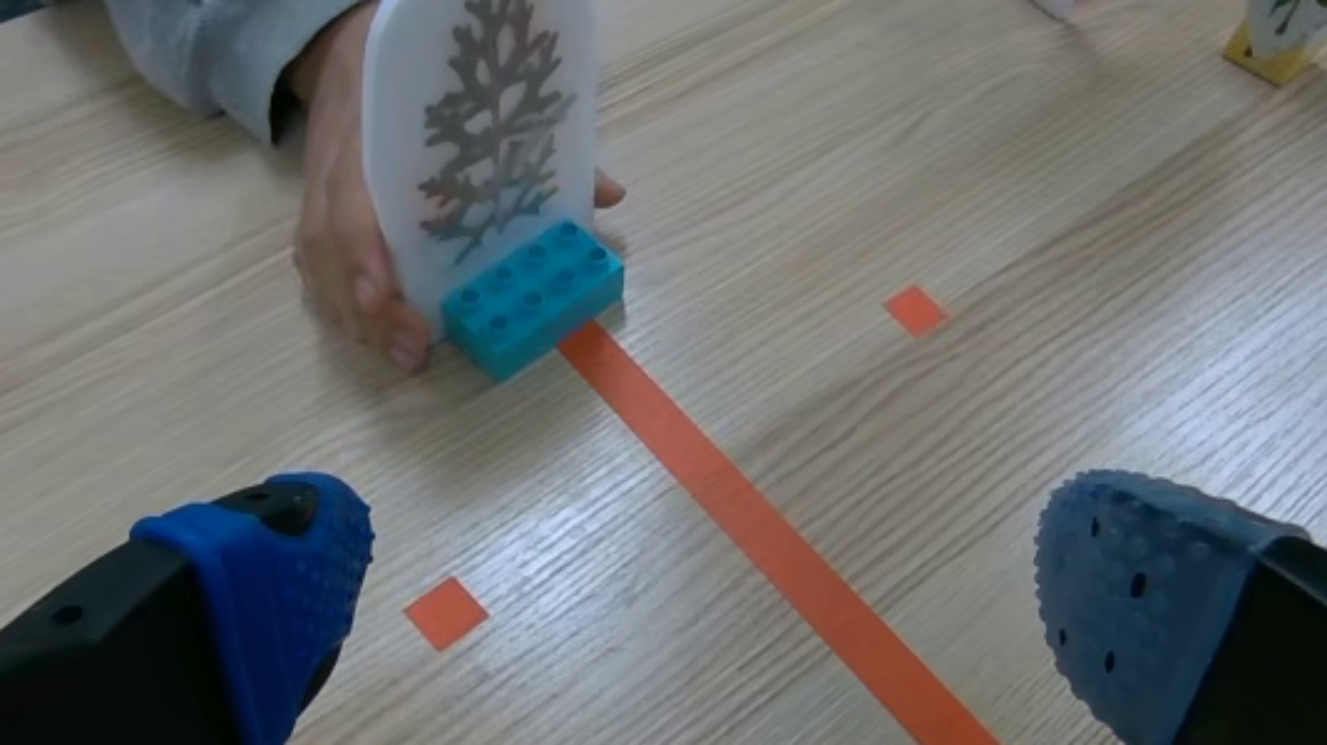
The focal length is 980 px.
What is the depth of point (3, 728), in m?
0.069
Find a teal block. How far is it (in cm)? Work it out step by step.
Position in the image: (523, 306)
Edges: (461, 346), (607, 252)
Span in the image = √((607 - 461)² + (346 - 252)²) = 174 px
Real span ≈ 6.7 cm
Depth = focal length · real span / span in the image = 980 · 6.7 / 174 = 37.7 cm
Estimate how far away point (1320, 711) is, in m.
0.079
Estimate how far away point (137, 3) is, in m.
0.410
